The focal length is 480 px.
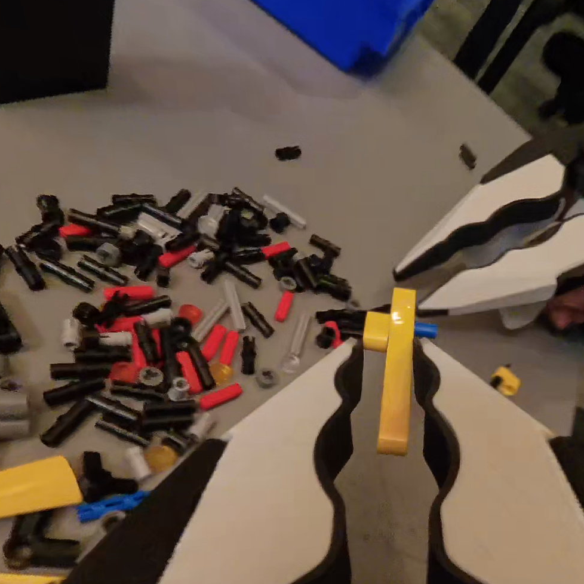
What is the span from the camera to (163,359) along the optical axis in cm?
17.8

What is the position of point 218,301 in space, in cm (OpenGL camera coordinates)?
(-2.7, -0.7, -21.0)

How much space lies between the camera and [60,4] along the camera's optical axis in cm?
22.7

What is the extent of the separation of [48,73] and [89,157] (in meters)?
0.036

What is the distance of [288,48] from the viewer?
0.375 metres

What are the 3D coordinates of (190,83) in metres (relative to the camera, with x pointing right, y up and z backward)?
(-0.047, 0.103, -0.301)

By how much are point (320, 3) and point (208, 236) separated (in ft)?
0.741

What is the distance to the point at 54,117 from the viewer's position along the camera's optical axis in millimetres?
243

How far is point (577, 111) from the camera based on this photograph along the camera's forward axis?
188.6 centimetres

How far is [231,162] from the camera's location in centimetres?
27.2

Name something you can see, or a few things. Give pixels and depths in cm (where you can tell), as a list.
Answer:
- blue pin [426, 330]
- grey table [204, 111]: 28.9 cm

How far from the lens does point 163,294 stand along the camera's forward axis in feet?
0.667

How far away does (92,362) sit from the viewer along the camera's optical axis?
0.170m
